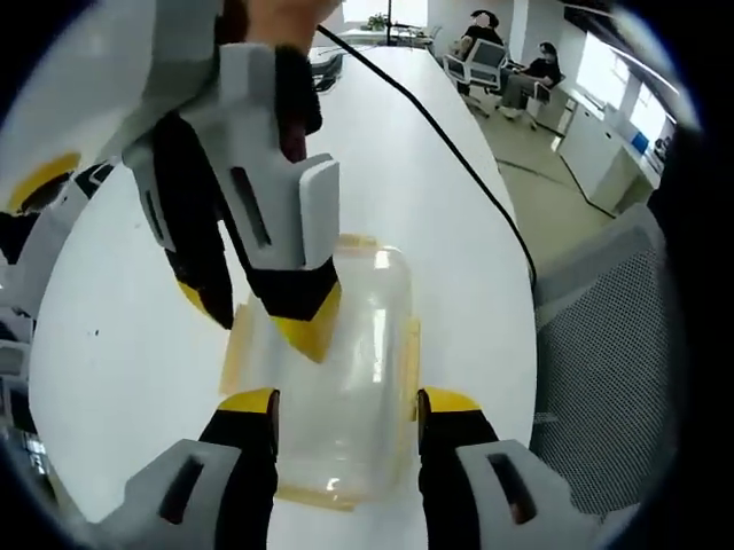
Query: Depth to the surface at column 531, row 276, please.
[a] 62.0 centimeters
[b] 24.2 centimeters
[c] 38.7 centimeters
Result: b
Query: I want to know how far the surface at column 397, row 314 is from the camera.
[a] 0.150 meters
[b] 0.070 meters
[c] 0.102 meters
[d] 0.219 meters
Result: d
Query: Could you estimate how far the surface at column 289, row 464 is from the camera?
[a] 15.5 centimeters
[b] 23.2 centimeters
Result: a
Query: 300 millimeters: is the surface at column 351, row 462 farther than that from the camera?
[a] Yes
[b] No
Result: b
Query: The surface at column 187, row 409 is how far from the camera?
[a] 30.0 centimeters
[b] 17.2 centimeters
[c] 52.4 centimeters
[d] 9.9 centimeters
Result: b
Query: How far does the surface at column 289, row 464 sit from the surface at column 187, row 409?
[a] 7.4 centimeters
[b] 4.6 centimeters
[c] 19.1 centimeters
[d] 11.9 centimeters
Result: d
